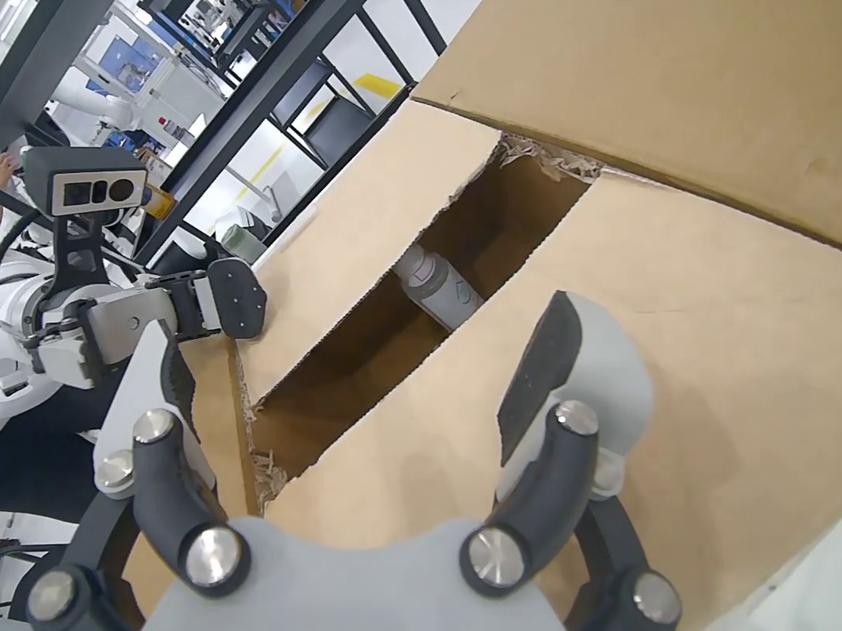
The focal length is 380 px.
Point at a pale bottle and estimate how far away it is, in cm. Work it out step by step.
Position in the image: (435, 288)
Endpoints: (417, 304), (454, 267)
Span in pixels = sqrt((454 - 417)^2 + (304 - 267)^2) = 52 px
Real span: about 3.7 cm
Depth = focal length * real span / span in pixels = 380 * 3.7 / 52 = 27.0 cm
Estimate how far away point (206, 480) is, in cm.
8.1
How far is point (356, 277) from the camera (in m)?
0.23
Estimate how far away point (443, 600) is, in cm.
5.4
